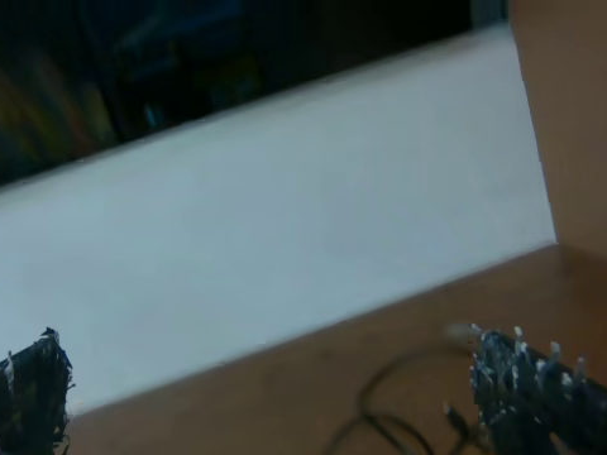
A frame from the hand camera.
As far as I can tell, the spot at (257, 305) is 65.7 cm from the camera.
As far as I can tell, the spot at (275, 27) is 59.6 cm from the camera.
As far as I can tell, the spot at (405, 408) is 48.5 cm from the camera.
